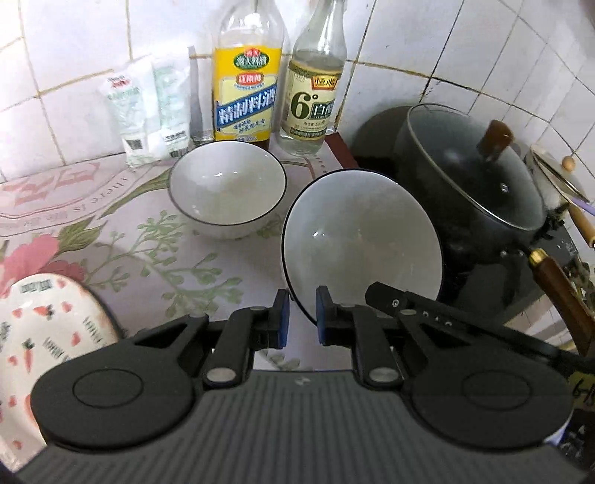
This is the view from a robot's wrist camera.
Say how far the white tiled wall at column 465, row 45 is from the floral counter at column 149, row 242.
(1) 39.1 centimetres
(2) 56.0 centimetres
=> 2
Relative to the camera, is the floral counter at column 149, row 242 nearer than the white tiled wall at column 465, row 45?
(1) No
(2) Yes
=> 2
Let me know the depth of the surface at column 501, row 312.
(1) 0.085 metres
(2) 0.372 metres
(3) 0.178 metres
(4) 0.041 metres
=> 2
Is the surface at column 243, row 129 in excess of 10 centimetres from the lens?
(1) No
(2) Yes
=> 2
